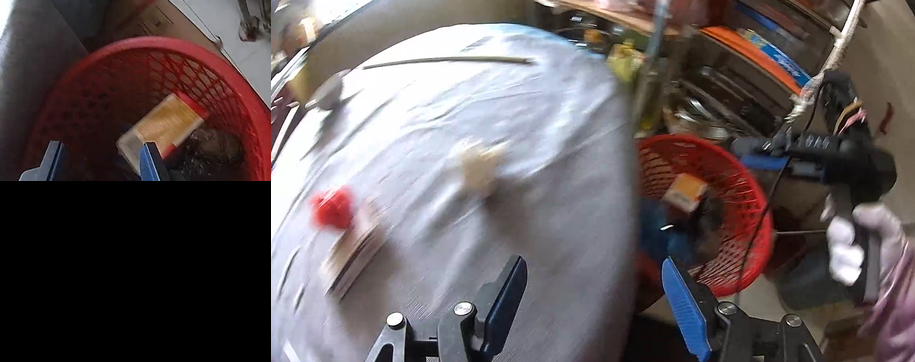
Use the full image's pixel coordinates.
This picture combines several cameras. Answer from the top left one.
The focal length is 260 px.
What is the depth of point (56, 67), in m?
0.26
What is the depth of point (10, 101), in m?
0.23
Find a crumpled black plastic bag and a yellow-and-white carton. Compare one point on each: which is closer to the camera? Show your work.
Crumpled black plastic bag: at (213, 149), depth ≈ 19.6 cm
Yellow-and-white carton: at (162, 124), depth ≈ 23.1 cm
Comparison: 19.6 < 23.1
Closer: crumpled black plastic bag
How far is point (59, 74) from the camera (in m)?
0.27
